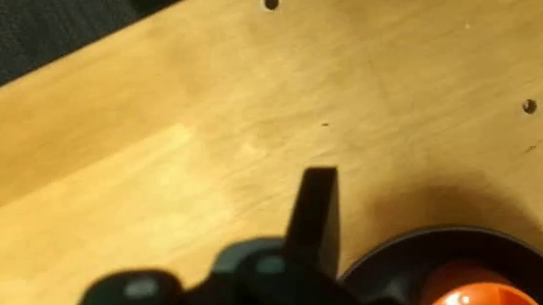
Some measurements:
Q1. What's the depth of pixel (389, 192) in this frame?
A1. 0.462 meters

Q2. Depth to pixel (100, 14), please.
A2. 1.282 meters

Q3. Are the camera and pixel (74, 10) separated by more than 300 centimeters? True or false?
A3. false

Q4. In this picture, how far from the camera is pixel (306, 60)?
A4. 0.456 meters

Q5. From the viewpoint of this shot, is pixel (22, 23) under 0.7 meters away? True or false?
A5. false

